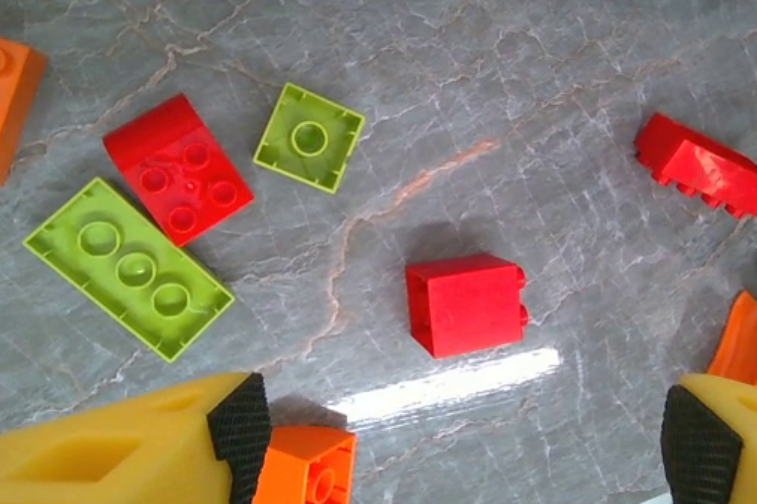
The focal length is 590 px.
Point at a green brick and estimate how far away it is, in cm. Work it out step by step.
Location: (97, 241)
Endpoints: (60, 209), (201, 333)
Size in the image = √((201 − 60)² + (333 − 209)²) = 188 px
Real size ≈ 6.4 cm
Distance from the camera = focal length × real size / size in the image = 590 × 6.4 / 188 = 20.1 cm
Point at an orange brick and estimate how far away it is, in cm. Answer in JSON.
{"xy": [14, 66], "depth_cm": 18.6}
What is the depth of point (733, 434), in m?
0.07
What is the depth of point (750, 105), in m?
0.32
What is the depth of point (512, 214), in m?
0.27
